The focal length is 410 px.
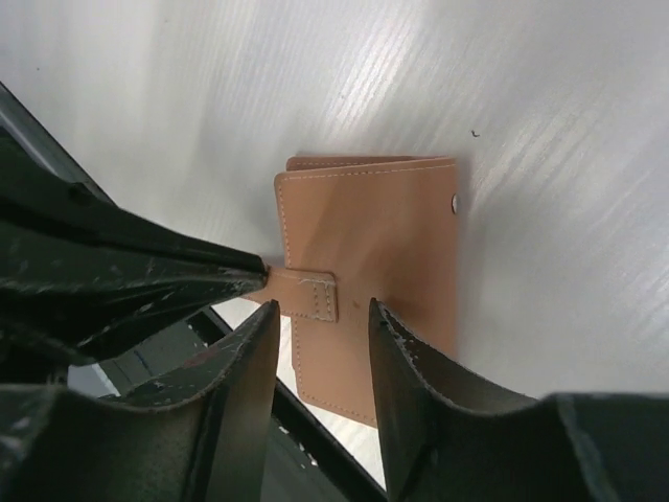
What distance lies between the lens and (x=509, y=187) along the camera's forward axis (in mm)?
136

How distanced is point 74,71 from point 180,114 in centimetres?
11.7

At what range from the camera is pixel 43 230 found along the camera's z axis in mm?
131

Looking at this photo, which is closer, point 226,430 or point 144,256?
point 226,430

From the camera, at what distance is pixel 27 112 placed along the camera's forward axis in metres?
0.34

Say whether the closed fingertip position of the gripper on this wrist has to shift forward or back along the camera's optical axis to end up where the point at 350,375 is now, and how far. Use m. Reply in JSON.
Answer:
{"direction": "forward", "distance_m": 0.025}

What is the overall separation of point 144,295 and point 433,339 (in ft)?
0.38

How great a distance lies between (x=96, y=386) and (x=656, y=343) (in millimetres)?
386

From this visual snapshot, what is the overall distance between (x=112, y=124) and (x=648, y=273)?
29.2 cm

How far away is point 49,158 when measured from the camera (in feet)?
1.04

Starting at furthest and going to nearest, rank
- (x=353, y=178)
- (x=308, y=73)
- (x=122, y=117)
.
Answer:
(x=122, y=117), (x=308, y=73), (x=353, y=178)

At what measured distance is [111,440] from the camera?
0.04m

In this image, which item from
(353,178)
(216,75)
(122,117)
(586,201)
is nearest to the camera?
(586,201)

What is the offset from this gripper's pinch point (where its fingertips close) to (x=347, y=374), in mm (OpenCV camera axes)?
(9, 31, 26)

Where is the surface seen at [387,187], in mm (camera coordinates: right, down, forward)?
(18, -23, 140)

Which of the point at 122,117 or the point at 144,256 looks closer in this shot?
the point at 144,256

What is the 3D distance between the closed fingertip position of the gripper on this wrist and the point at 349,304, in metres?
0.02

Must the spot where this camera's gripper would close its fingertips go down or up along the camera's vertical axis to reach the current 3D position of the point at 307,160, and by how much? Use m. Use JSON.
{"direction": "up", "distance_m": 0.061}

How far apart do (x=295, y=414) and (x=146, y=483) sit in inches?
7.27

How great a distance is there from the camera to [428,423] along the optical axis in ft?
0.20

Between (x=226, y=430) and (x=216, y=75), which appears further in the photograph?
(x=216, y=75)

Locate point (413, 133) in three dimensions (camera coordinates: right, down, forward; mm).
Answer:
(29, -45, 152)

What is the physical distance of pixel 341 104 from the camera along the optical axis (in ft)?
0.55

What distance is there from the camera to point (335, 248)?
16.1 centimetres

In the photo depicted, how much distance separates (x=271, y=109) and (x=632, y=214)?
0.15m

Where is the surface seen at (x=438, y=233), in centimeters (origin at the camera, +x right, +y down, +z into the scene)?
(3.5, -0.7, 13.9)

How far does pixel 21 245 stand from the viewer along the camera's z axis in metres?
0.12
